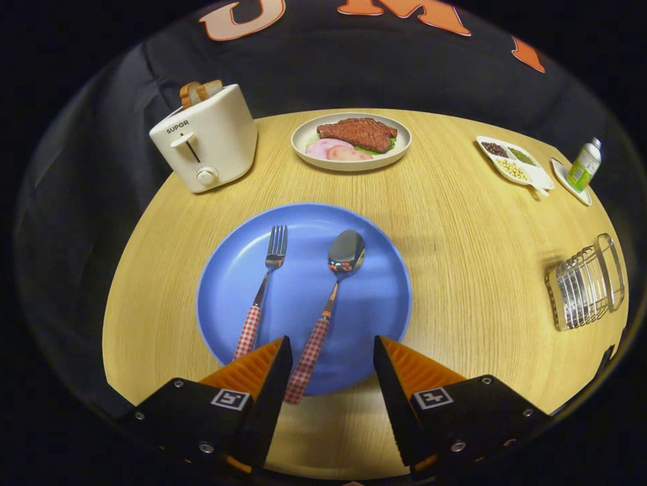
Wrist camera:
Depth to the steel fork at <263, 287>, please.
20.4 cm

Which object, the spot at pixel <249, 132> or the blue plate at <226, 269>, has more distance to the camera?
the spot at pixel <249, 132>

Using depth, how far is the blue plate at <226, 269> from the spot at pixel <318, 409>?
19.5 cm

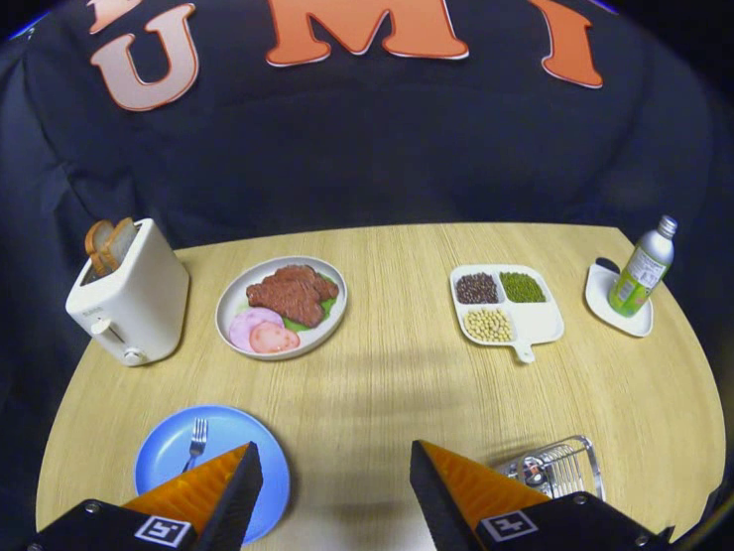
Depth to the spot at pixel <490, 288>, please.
47.4 cm

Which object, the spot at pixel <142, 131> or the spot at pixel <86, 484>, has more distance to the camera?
the spot at pixel <142, 131>

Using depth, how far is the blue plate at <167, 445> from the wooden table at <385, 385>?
29.5 cm

